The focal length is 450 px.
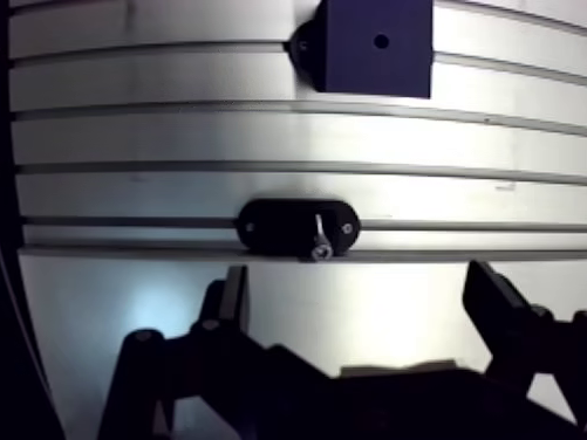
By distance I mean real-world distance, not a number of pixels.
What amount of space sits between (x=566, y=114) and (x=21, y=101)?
0.510 meters

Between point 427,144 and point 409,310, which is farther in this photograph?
point 409,310

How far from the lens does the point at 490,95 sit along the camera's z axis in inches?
14.24

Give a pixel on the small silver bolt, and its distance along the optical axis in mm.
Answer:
[321, 252], 347 mm

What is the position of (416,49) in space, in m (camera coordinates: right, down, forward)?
(0.084, -0.116, 0.283)

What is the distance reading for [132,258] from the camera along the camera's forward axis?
0.379m

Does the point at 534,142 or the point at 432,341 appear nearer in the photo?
the point at 534,142

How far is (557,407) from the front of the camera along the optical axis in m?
0.453

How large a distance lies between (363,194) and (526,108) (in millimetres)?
176

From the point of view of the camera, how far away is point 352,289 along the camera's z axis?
0.397 metres

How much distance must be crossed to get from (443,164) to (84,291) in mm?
346

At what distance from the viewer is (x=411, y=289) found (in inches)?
15.78

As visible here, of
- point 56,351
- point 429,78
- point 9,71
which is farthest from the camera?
point 56,351

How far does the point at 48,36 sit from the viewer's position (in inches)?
13.00

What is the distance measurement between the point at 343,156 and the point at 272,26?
123mm

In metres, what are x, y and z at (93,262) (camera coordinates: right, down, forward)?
(-0.181, 0.038, 0.377)

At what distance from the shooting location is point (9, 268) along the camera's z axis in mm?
378

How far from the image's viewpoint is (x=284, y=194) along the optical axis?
38.1 cm
